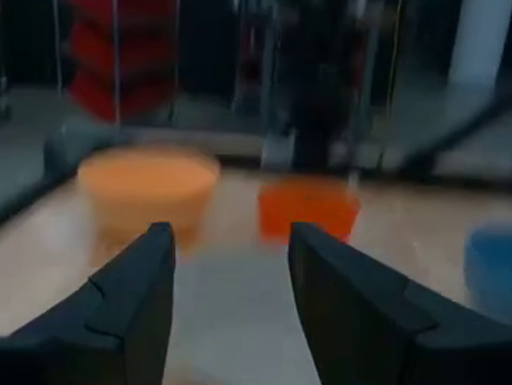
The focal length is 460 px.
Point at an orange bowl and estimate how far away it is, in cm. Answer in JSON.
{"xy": [146, 183], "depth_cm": 62.0}
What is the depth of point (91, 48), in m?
2.908
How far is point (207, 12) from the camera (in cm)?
365.0
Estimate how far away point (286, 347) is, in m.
0.350
